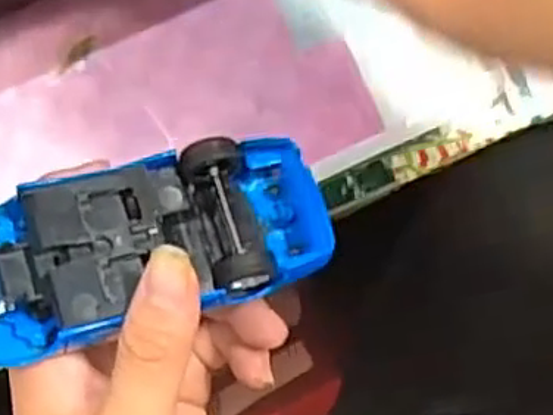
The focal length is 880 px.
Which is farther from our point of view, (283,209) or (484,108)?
(484,108)

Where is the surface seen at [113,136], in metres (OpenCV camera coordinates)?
(-0.072, -0.031, 0.392)

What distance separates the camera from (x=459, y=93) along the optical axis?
1.349 feet

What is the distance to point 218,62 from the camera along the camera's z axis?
40.1 cm

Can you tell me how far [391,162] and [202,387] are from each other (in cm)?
14.1

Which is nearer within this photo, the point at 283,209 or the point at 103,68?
the point at 283,209

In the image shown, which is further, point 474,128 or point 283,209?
point 474,128

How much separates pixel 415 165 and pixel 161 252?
18.0 cm

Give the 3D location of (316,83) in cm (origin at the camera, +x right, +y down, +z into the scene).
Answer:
(1.8, -5.5, 40.4)

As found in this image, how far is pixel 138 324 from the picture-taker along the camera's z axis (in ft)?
0.85

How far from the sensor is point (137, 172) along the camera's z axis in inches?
11.33

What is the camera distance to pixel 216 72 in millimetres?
400

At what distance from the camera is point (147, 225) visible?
0.28 metres

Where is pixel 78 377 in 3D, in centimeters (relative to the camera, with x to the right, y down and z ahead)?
(-6.4, 5.5, 28.1)

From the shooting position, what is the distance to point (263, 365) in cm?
31.0

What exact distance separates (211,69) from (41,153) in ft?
0.28

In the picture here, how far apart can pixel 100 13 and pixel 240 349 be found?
177 mm

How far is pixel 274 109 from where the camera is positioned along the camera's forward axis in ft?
1.31

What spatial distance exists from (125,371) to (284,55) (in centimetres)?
19.2

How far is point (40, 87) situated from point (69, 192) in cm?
12.8

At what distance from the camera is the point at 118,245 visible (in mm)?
278
